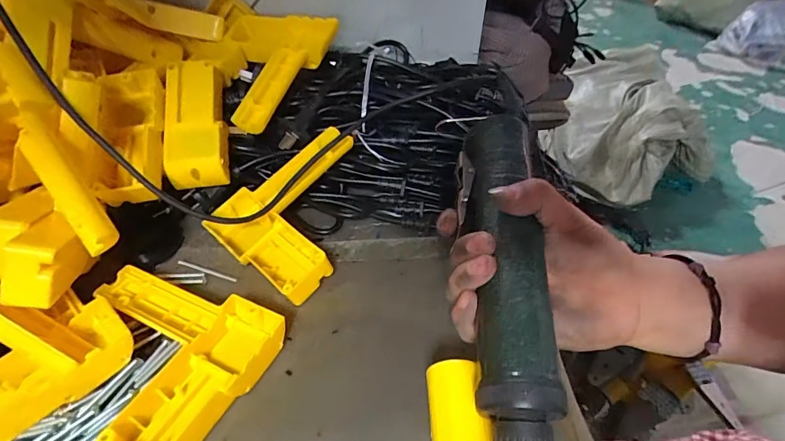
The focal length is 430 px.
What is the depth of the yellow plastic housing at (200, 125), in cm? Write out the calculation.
Opposite edges: (192, 60), (197, 187)
Physical size ≈ 11.3 cm
Size in the image = √((197 − 192)² + (187 − 60)²) = 127 px
Distance from the camera = focal length × physical size / size in the image = 430 × 11.3 / 127 = 38.3 cm
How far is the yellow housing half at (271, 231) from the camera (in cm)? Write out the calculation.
Opposite edges: (234, 257), (353, 138)
Physical size ≈ 14.3 cm
Size in the image = √((353 − 234)² + (257 − 138)²) = 168 px
Distance from the camera = focal length × physical size / size in the image = 430 × 14.3 / 168 = 36.6 cm
